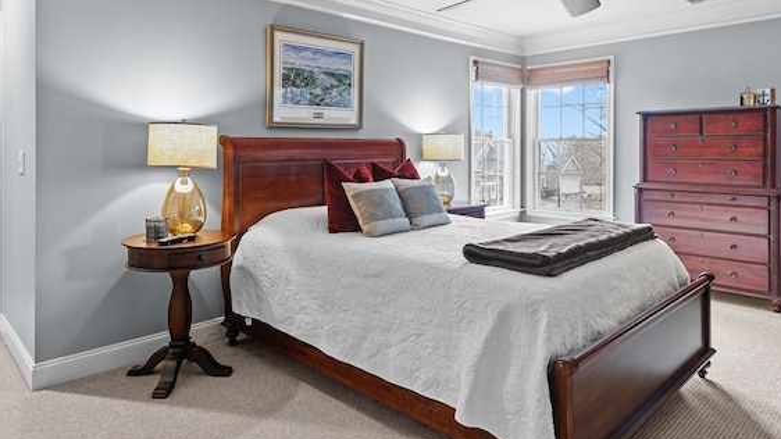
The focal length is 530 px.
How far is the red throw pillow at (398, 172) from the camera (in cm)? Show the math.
Endpoints: (370, 170), (416, 169)
True span ~ 33.3 cm
Apparent span = sqrt((416 - 370)**2 + (170 - 169)**2) = 46 px
Distance from the camera = focal length * true span / apparent span = 530 * 33.3 / 46 = 383.7 cm
